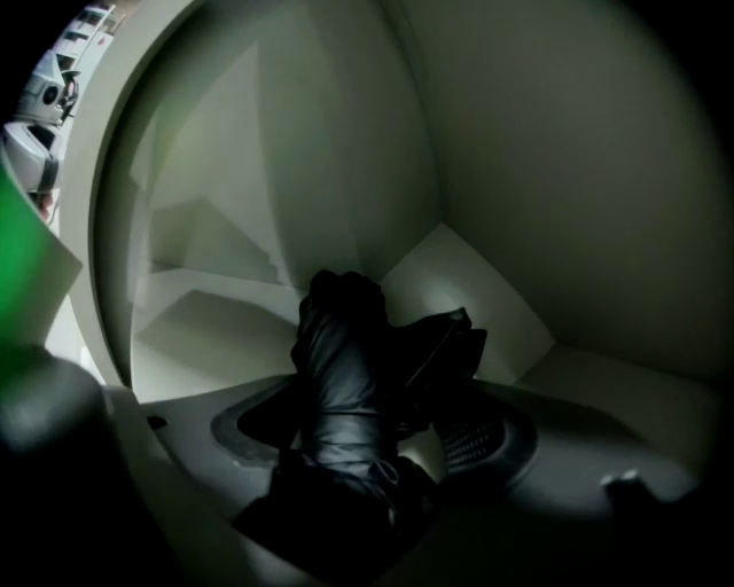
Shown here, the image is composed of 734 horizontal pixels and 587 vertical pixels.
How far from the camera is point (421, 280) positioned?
294mm

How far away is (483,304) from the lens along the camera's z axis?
26.1 centimetres

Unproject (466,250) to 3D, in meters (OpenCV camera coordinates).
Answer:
(0.170, -0.070, 0.271)

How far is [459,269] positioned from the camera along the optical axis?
27.6 centimetres

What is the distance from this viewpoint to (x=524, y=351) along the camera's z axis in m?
0.224

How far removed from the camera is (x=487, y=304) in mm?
257

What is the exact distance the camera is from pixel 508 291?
0.795 ft

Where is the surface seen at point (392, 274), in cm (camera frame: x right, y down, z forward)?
(4.6, -2.9, 30.8)

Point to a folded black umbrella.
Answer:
[345, 368]

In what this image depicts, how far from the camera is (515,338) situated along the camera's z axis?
23.4 cm

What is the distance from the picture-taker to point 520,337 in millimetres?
230
